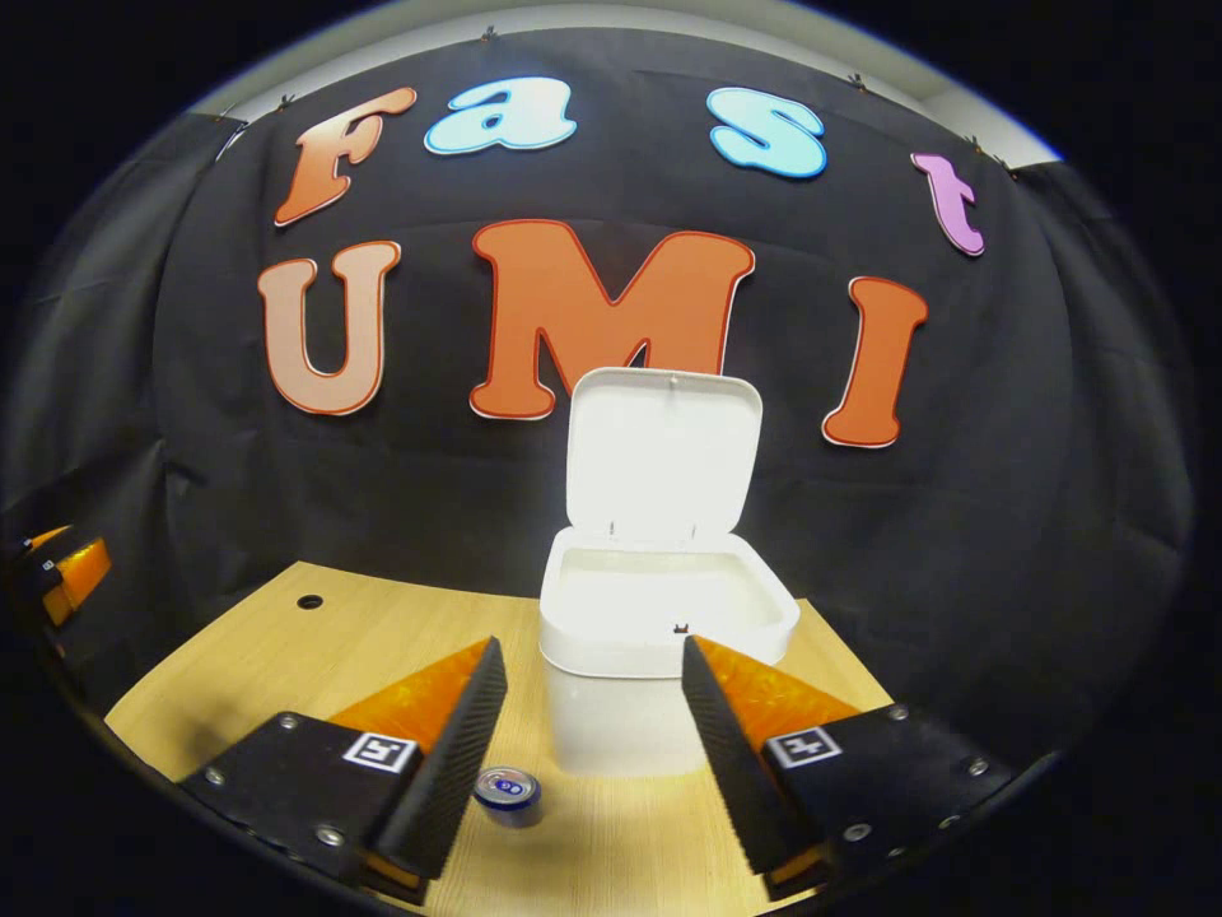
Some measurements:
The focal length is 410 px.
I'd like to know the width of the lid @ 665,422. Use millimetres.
195 mm.
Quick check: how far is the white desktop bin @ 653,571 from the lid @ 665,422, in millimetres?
183 mm.
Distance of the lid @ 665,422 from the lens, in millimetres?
394 mm.
